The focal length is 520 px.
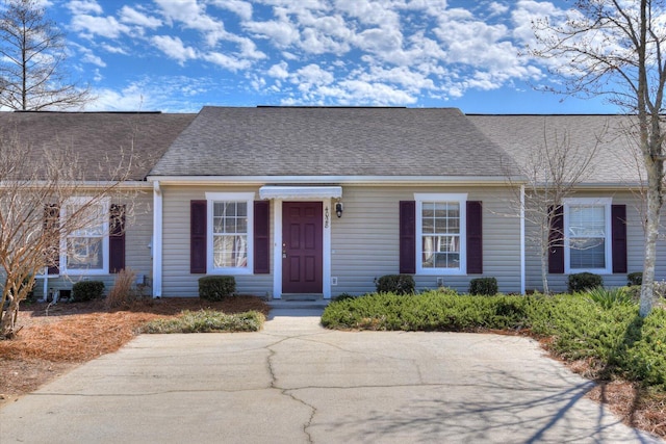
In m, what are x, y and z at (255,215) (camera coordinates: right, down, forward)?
(-1.69, -0.14, 11.27)

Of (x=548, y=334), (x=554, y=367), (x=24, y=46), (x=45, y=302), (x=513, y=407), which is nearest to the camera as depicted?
(x=513, y=407)

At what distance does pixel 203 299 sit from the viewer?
10742 millimetres

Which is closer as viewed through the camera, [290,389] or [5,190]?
[290,389]

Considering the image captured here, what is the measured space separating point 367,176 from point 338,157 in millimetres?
1203

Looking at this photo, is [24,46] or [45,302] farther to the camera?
[24,46]

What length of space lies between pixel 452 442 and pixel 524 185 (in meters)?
8.32

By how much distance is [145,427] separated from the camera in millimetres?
4312

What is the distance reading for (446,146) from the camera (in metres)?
12.7

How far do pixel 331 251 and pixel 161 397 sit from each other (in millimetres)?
6553

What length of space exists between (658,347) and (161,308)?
26.6ft

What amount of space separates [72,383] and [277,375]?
2171mm

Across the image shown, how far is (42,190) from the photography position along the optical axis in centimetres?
723

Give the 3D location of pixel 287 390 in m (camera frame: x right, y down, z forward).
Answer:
(-0.46, 1.72, 5.29)

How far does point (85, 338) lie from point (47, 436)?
349 cm

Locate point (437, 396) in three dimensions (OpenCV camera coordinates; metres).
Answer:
(1.03, 1.72, 5.08)

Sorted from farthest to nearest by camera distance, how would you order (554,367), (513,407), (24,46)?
(24,46) > (554,367) > (513,407)

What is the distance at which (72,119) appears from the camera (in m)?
15.0

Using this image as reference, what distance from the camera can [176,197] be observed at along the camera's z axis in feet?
37.0

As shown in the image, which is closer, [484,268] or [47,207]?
[47,207]

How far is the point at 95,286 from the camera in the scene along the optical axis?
11039 mm

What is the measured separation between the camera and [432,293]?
983cm

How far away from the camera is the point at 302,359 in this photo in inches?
256
